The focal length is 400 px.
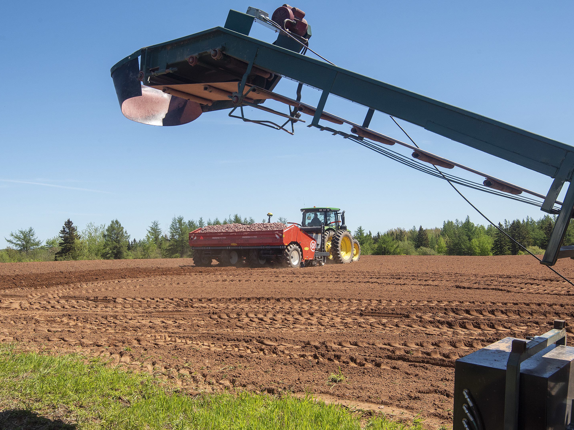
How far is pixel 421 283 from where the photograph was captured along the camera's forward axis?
11289 mm

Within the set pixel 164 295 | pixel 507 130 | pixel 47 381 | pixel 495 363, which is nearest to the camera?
pixel 495 363

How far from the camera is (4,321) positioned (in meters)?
6.89

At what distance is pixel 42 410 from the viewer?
3.48 m

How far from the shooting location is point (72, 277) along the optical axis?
1328cm

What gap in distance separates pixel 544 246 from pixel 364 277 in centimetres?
3188

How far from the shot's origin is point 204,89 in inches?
170

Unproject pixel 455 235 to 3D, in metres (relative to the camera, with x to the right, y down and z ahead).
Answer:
(19.71, 2.41, 46.84)

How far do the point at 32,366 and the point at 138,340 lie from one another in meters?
1.43

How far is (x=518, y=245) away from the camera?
303 cm

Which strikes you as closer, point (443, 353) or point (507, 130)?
point (507, 130)

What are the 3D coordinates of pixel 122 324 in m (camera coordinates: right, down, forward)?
(-2.70, 1.80, 6.60)

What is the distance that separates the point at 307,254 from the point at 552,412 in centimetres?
1431

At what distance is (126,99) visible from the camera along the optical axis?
14.3 feet

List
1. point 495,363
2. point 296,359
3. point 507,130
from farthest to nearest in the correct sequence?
point 296,359, point 507,130, point 495,363

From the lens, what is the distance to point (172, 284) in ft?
37.5

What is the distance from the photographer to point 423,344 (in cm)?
525

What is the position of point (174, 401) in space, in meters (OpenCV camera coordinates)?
(-1.00, 1.67, 3.58)

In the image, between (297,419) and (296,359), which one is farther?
(296,359)

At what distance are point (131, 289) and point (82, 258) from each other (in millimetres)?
30874

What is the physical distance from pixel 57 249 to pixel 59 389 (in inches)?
1802

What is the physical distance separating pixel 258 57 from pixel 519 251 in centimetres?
3900

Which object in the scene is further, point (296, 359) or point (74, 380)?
point (296, 359)
